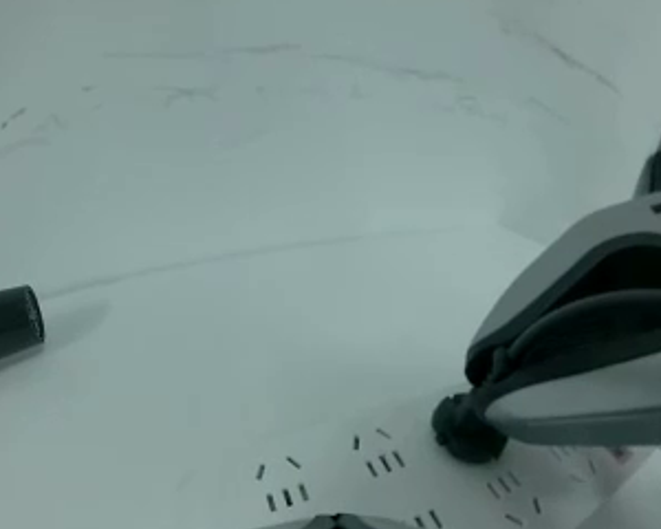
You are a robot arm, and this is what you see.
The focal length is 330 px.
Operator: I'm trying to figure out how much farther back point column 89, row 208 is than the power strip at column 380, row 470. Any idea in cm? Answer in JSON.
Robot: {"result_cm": 17}
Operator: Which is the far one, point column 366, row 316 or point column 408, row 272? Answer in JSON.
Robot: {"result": "point column 408, row 272"}
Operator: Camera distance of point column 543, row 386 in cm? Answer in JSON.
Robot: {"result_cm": 9}
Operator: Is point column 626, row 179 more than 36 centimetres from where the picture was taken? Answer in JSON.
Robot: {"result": true}
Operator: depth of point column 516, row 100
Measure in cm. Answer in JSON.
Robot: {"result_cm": 47}
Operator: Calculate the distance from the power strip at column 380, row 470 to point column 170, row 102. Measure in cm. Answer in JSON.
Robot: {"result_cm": 34}
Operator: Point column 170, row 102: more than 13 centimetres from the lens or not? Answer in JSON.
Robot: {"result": true}
